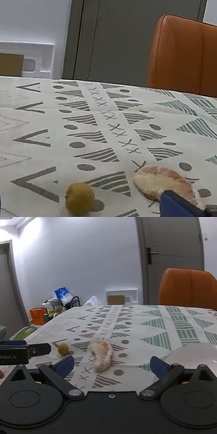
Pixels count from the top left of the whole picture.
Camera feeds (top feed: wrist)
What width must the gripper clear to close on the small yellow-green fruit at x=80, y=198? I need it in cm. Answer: Best guess: 2.5 cm.
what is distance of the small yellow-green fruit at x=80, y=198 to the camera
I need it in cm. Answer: 22.1 cm, roughly.
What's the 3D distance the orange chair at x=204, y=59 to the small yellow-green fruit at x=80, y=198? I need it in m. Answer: roughly 0.767 m
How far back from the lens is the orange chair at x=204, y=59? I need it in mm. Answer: 811 mm from the camera.
